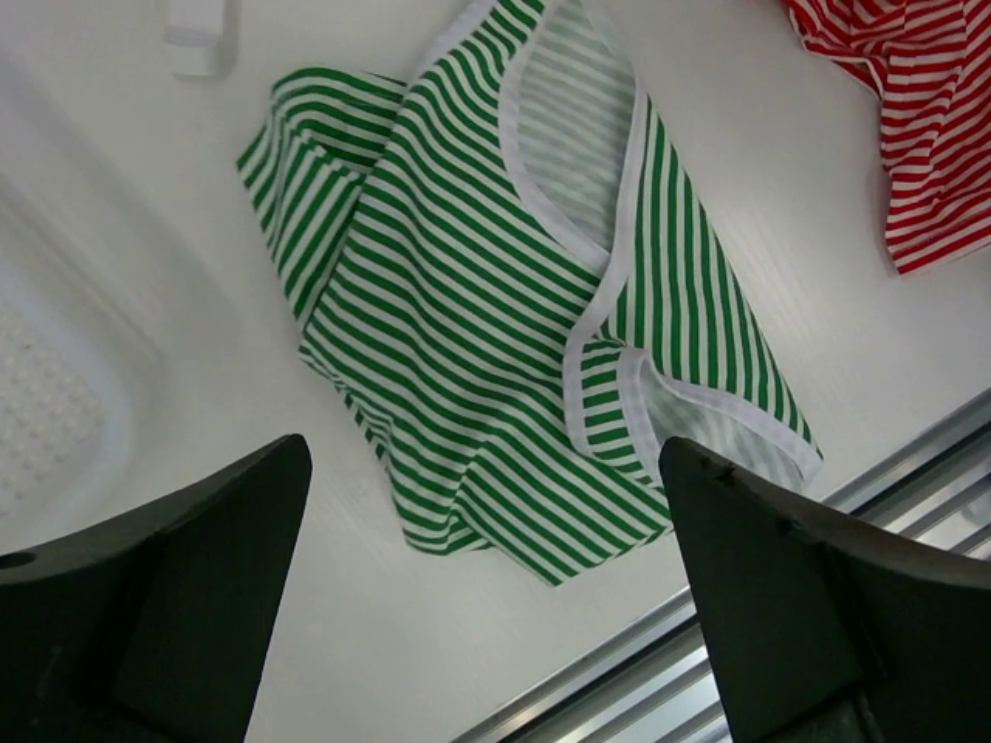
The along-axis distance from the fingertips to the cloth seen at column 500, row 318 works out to 15.9 cm.
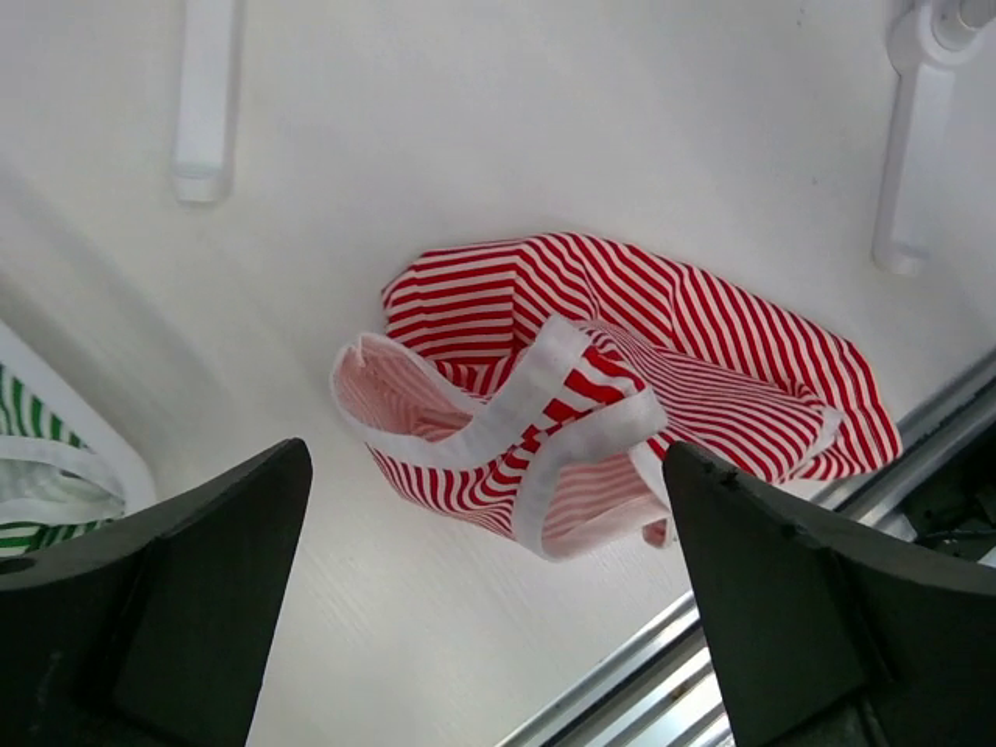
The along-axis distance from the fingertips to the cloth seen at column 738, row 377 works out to 18.9 cm.
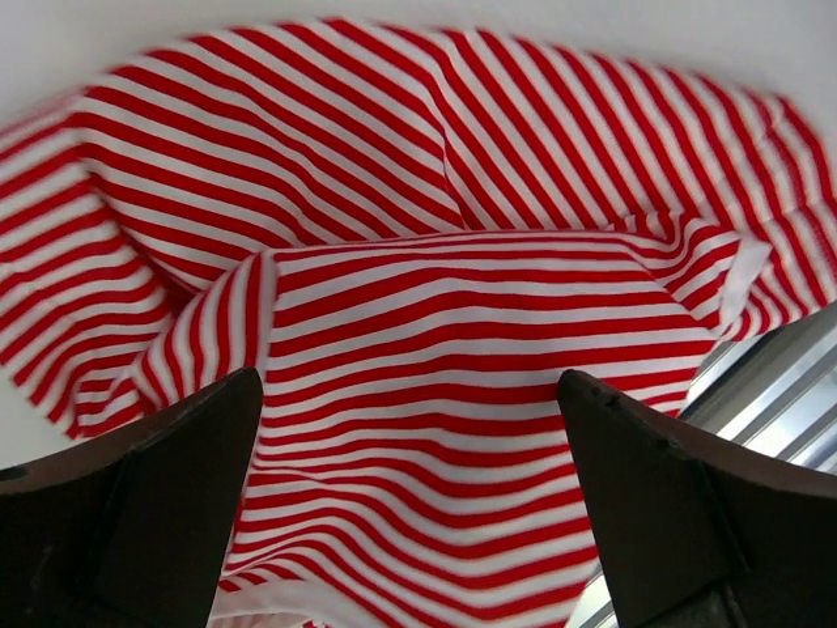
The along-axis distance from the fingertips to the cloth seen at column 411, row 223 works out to 7.5 cm.
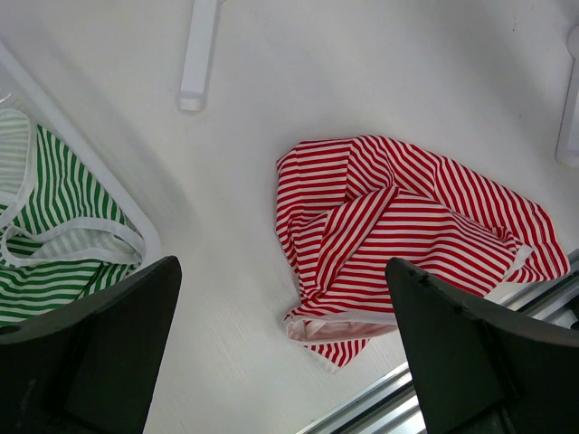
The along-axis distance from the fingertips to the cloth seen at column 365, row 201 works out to 19.2 cm.
